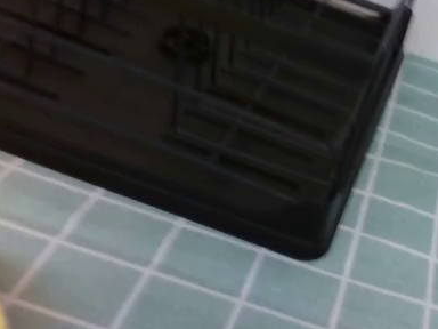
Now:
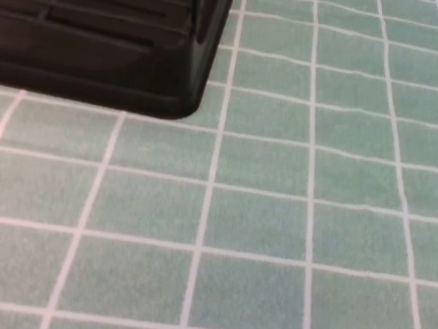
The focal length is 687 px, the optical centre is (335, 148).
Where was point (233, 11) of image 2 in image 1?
[370, 156]
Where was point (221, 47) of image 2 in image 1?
[355, 191]
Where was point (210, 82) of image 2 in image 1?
[341, 226]
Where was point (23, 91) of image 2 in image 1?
[182, 219]
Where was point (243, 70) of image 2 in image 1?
[373, 216]
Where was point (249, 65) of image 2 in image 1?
[378, 212]
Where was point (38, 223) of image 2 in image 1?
out of view
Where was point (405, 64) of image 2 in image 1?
out of view
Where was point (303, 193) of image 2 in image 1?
out of view
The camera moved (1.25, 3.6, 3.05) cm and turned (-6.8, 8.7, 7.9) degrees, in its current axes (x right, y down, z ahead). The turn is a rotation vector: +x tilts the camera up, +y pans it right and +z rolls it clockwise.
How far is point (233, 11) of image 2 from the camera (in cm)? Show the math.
In image 1: (370, 156)
Lens distortion: small
Without the rotation = (370, 156) rotated by (6.8, -8.7, -7.9) degrees = (261, 76)
Shift in y = 76 - 11 = 65 px
Pixels from centre = 76 - 148 = -72 px
Depth = (focal length · move down - pixels from centre · move ahead) / shift = (687 · 3.6 - (-72) · 3.05) / 65 = (2473.2 - (-219.6)) / 65 = 2692.8 / 65 = 41.4 cm
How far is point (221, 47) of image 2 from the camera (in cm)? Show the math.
In image 1: (355, 191)
Lens distortion: small
Without the rotation = (355, 191) rotated by (6.8, -8.7, -7.9) degrees = (251, 114)
Shift in y = 114 - 47 = 67 px
Pixels from centre = 114 - 148 = -34 px
Depth = (focal length · move down - pixels from centre · move ahead) / shift = (687 · 3.6 - (-34) · 3.05) / 67 = (2473.2 - (-103.7)) / 67 = 2576.9 / 67 = 38.5 cm
